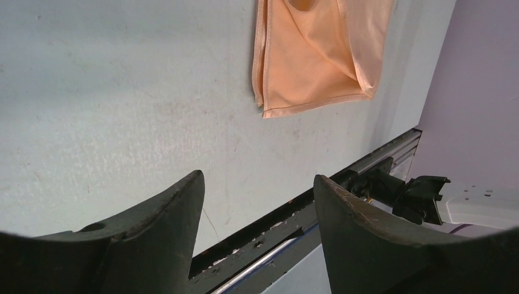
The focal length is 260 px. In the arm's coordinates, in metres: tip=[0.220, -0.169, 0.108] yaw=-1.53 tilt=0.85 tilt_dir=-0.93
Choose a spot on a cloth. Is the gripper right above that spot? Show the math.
Cloth: pixel (319, 39)
Where the gripper would land: (173, 131)
Gap right in the picture ≈ 0.189 m
Gap up in the picture ≈ 0.063 m
Picture right, in the arm's axes = (cos(yaw), sin(yaw)) = (cos(-1.53), sin(-1.53)) = (0.041, -0.999)
Picture up, in the arm's axes = (-sin(yaw), cos(yaw)) = (0.999, 0.041)
Move = gap right × picture right + gap up × picture up = 0.189 × (0.041, -0.999) + 0.063 × (0.999, 0.041) = (0.071, -0.186) m
New position = tip + move = (0.220, -0.169) + (0.071, -0.186) = (0.291, -0.355) m
Distance to move = √(0.071² + (-0.186)²) = 0.199 m
Lined up (within 0.02 m)? 0.199 ≥ 0.02, so no
